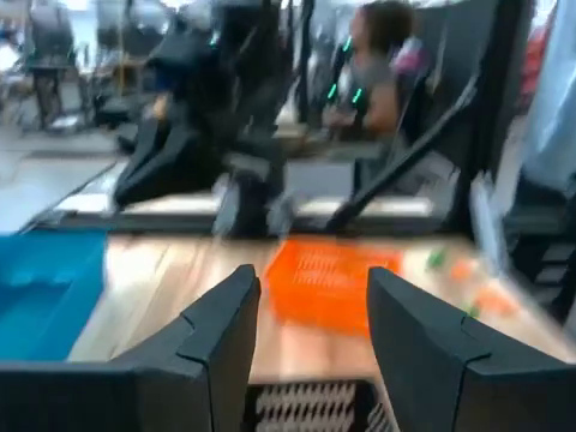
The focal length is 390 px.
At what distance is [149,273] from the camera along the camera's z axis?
54.7 centimetres

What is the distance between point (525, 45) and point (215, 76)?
19.14 inches

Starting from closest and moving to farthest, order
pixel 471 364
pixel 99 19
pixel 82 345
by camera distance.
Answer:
1. pixel 471 364
2. pixel 82 345
3. pixel 99 19

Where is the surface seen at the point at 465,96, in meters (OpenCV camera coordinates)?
(0.269, -0.182, 0.595)

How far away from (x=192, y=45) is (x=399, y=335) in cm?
28.5

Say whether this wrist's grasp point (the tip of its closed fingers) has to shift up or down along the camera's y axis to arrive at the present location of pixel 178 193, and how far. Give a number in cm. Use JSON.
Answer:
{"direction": "up", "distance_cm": 3.8}

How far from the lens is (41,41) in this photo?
4.63 m

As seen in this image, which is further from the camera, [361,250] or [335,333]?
[361,250]

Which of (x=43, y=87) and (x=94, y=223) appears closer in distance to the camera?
(x=94, y=223)

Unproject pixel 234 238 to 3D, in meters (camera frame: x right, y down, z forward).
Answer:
(-0.090, 0.038, 0.656)

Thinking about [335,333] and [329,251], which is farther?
[329,251]

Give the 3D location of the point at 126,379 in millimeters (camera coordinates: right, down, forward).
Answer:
(-14, 15, 34)

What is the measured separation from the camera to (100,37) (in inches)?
185.63

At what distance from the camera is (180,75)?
0.999ft

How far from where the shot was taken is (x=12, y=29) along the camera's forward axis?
14.782 feet

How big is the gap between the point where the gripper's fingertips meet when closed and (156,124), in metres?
0.26

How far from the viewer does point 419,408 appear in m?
0.07

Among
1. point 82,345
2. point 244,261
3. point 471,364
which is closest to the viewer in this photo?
point 471,364

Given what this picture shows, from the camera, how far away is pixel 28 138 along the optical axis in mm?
4800

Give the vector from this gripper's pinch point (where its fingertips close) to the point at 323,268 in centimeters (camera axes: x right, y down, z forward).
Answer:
(4.1, 5.2, 42.9)

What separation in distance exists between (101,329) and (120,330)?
2.2 centimetres

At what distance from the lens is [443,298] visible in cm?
50.9

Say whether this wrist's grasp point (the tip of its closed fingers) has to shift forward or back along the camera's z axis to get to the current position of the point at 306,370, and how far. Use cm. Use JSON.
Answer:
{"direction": "forward", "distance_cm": 27.4}

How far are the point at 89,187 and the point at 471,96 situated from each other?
344.1 cm

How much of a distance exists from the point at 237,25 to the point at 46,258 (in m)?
0.40

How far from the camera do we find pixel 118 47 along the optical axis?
187.93 inches

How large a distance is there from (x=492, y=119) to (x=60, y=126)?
5.57 meters
